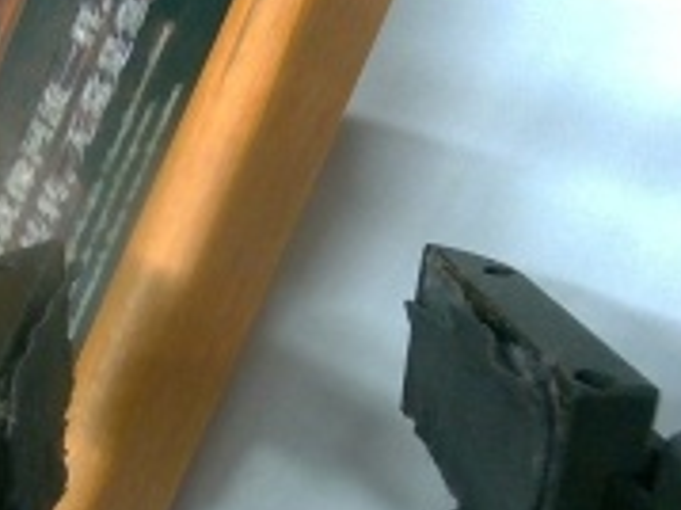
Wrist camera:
| pixel (268, 138) depth | 11.3 cm |
| viewer distance to pixel (637, 291) | 14.3 cm |
| camera range to pixel (123, 492) | 10.3 cm |
| lens-to-pixel (123, 230) distance | 11.4 cm |
| camera depth of pixel (401, 451) | 14.1 cm |
| depth offset pixel (66, 51) relative to pixel (504, 424) | 5.2 cm |
| distance from pixel (637, 291) to pixel (401, 451) | 4.5 cm |
